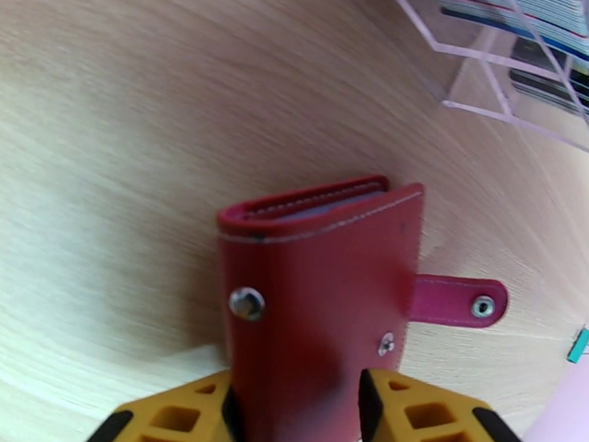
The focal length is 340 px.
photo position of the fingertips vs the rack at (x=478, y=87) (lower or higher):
Lower.
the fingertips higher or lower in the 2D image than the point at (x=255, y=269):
Lower.
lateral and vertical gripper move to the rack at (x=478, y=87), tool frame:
Right by 7.6 centimetres, up by 7.8 centimetres.
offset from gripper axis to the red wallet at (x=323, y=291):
Right by 0.3 centimetres, up by 3.9 centimetres.
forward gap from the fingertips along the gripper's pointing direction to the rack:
7.8 centimetres.
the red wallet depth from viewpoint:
7.0 centimetres.
